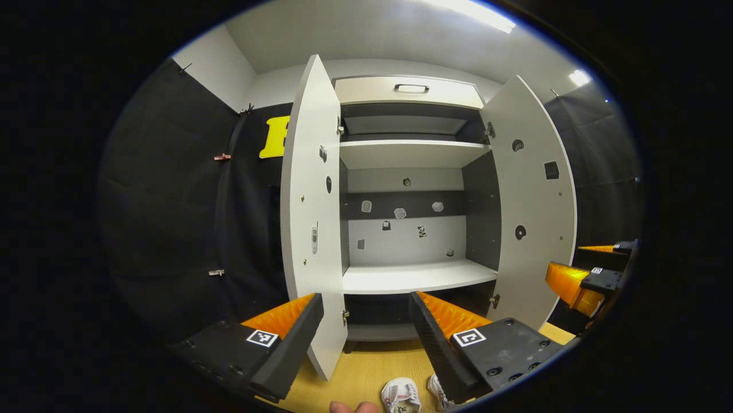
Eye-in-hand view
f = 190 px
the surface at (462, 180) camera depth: 72 cm
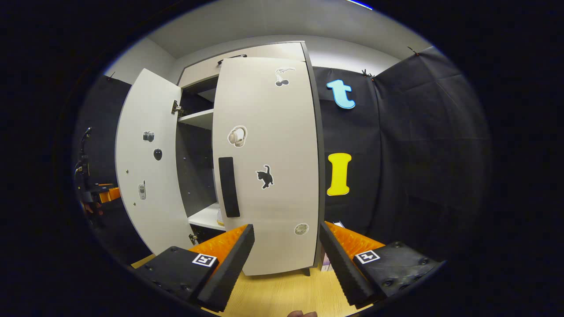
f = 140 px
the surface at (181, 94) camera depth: 40 cm
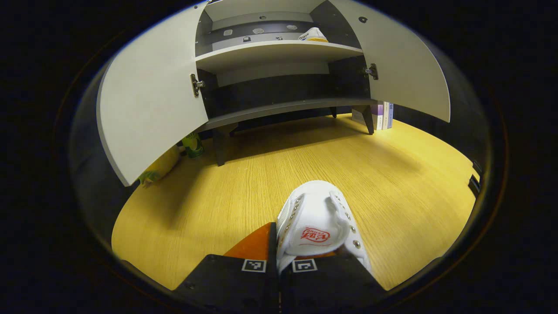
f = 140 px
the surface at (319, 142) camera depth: 39 cm
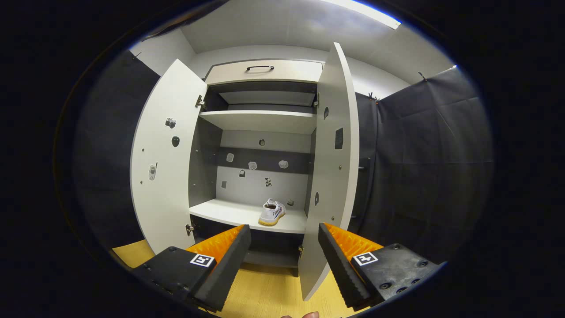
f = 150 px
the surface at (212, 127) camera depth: 62 cm
